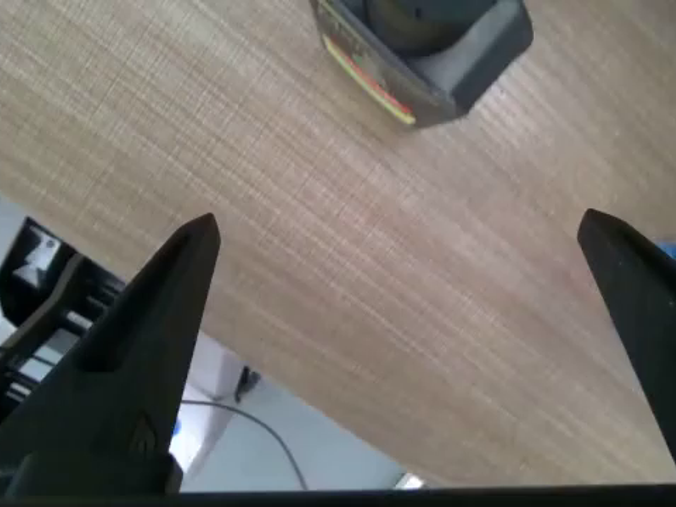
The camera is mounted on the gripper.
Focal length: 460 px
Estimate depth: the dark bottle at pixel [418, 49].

135 mm

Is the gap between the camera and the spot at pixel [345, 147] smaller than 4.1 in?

No

